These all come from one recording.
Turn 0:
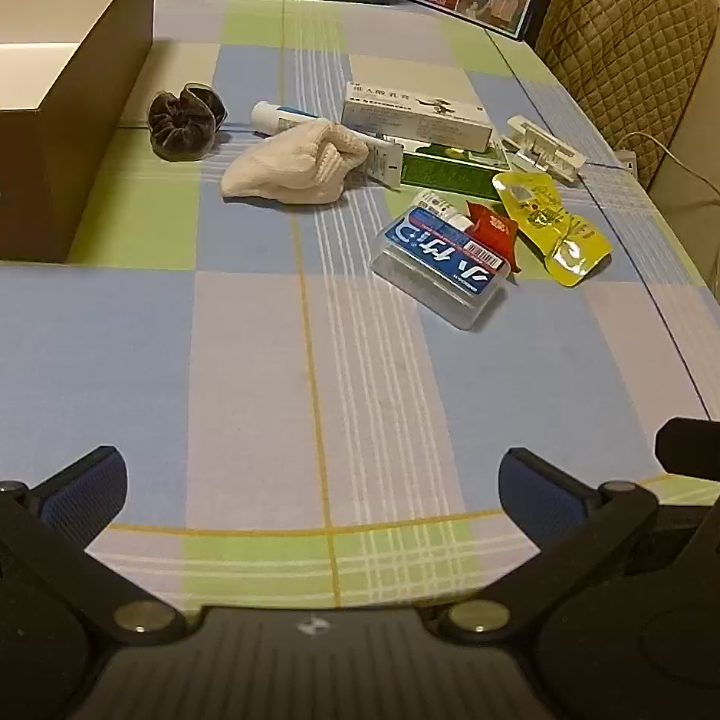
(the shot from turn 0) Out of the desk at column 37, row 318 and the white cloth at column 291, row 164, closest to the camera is the desk.
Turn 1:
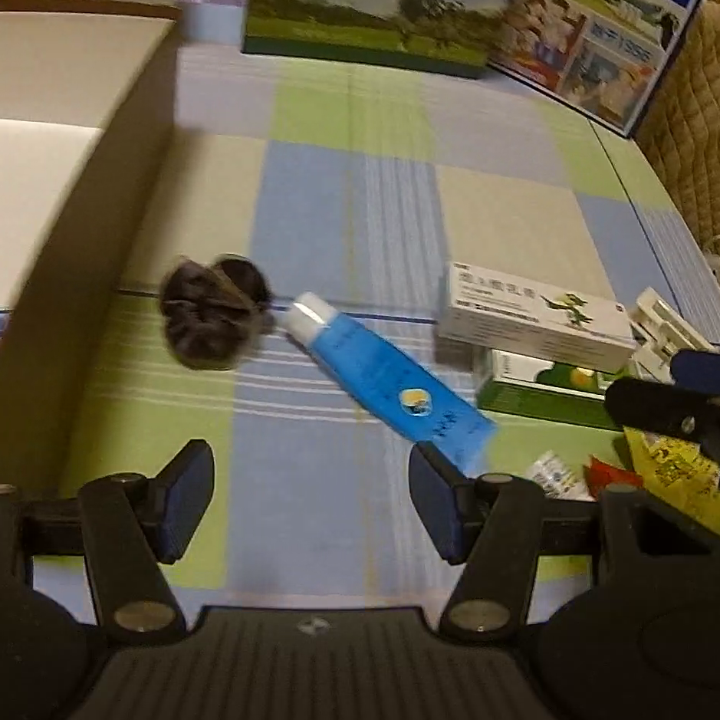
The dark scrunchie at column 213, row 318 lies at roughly thirty centimetres from the camera.
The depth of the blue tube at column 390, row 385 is thirty-one centimetres.
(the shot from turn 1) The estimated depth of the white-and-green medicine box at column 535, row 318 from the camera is thirty centimetres.
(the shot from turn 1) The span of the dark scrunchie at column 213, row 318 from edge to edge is six centimetres.
